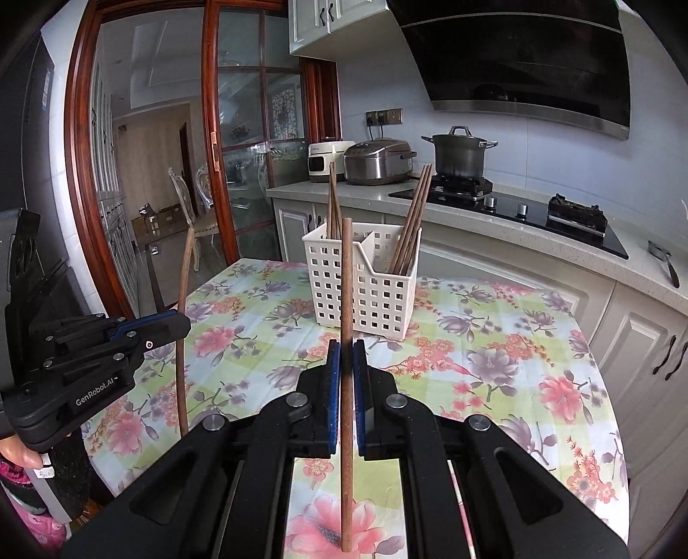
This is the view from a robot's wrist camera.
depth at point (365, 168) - 43 in
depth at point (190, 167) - 166 in
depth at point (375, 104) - 50 in
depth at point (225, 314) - 18 in
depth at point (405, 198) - 32 in
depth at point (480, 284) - 20 in
